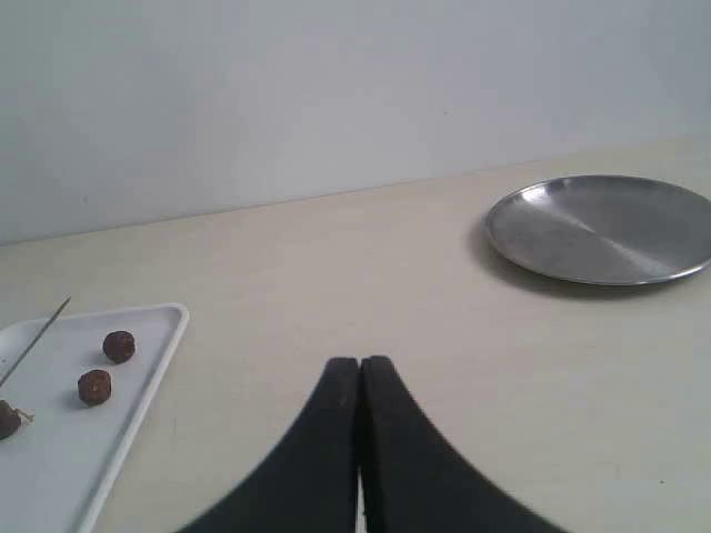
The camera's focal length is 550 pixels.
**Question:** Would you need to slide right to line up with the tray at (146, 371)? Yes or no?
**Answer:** No

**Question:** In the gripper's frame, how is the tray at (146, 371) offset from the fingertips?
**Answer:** Left by 16.2 cm, then down by 17.1 cm, then forward by 27.4 cm

